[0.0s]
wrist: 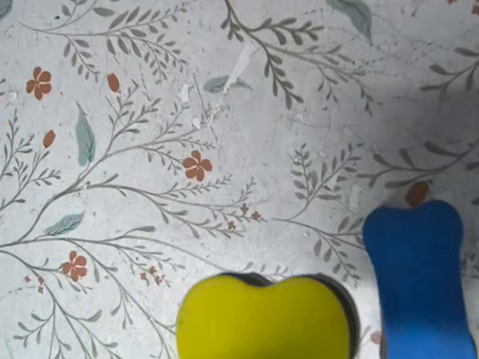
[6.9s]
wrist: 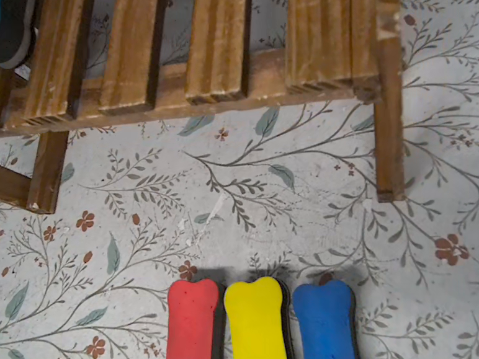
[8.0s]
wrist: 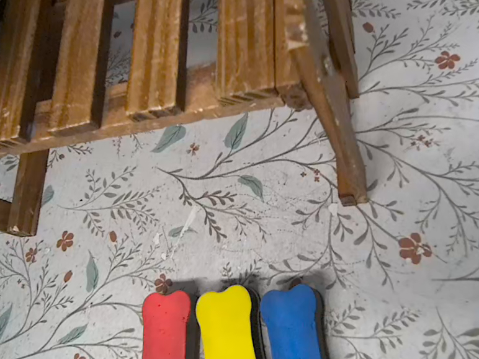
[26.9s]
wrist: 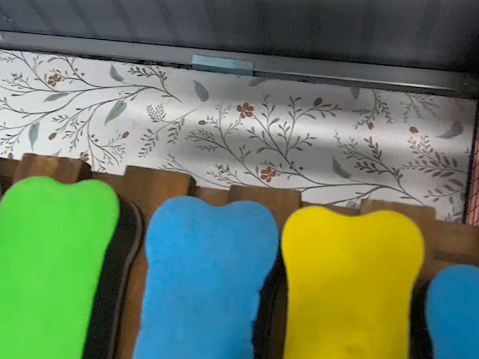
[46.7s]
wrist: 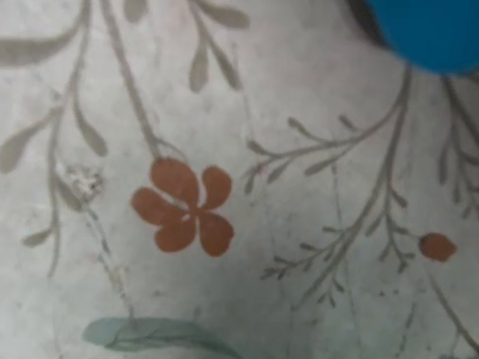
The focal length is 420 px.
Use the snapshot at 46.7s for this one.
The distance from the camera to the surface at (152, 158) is seven centimetres.
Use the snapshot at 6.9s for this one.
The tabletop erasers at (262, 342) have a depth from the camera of twenty-five centimetres.
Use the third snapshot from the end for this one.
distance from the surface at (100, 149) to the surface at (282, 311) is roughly twenty-two centimetres
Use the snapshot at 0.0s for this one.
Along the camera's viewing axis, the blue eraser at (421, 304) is fifteen centimetres out.
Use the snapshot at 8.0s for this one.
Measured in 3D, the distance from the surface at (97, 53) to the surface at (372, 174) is nineteen centimetres.
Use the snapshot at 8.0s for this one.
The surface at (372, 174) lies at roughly twenty-eight centimetres from the camera.
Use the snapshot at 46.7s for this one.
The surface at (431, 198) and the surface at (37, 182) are seven centimetres apart.
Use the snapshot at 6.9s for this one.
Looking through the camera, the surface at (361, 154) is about twenty-nine centimetres away.
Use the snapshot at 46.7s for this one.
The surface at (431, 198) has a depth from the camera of seven centimetres.
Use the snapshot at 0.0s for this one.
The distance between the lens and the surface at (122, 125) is twenty-three centimetres.
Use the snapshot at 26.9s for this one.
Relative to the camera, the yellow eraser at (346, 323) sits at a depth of ten centimetres.
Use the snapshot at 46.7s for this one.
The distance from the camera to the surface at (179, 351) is nine centimetres.
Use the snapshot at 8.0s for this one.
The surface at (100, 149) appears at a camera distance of thirty-nine centimetres.
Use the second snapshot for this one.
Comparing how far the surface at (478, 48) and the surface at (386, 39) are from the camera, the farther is the surface at (478, 48).
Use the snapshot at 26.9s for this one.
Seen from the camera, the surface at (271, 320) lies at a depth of eleven centimetres.
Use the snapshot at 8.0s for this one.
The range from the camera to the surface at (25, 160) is thirty-eight centimetres.
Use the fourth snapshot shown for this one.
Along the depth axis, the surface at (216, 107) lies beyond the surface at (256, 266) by thirty-seven centimetres.
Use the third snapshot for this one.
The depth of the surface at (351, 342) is twenty-five centimetres.
